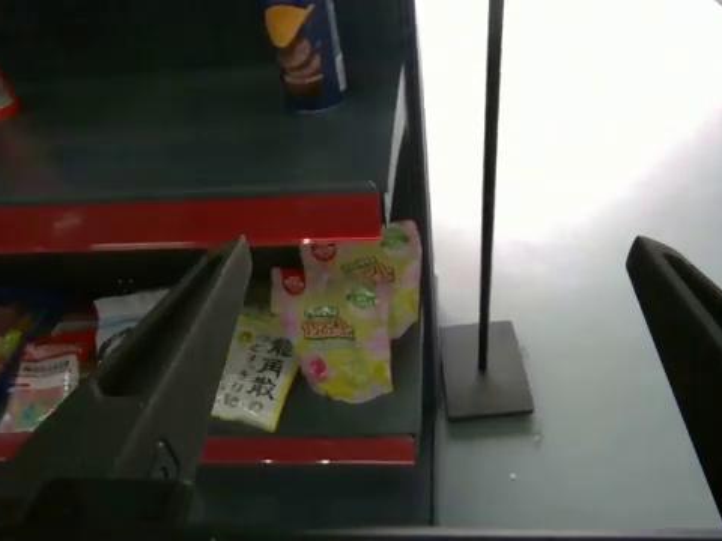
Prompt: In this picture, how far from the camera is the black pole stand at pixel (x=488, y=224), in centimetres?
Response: 97.8 cm.

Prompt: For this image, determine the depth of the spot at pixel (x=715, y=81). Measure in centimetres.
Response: 214.1 cm.

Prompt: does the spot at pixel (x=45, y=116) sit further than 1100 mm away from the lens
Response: Nope.

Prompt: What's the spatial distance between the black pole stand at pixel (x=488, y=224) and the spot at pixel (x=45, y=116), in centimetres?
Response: 73.2 cm.

